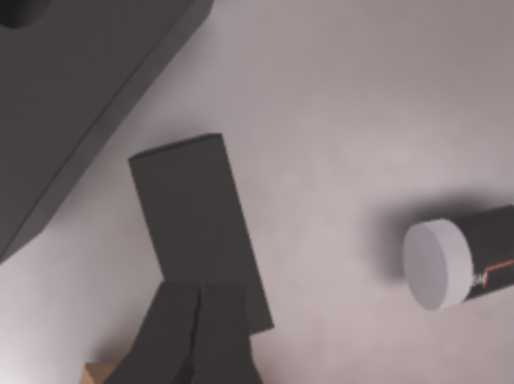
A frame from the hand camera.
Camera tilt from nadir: 13 deg
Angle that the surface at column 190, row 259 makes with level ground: 0 deg
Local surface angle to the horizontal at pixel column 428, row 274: 90 deg
